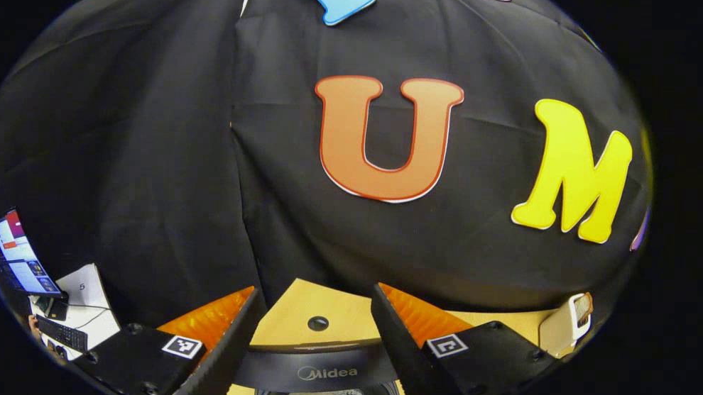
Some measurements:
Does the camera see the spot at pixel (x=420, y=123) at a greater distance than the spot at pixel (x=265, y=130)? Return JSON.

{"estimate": false}

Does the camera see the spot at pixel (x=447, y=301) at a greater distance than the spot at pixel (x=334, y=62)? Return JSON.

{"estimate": true}

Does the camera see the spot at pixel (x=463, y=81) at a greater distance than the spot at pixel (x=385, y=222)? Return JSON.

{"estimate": false}

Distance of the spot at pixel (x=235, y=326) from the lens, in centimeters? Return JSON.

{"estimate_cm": 8.4}

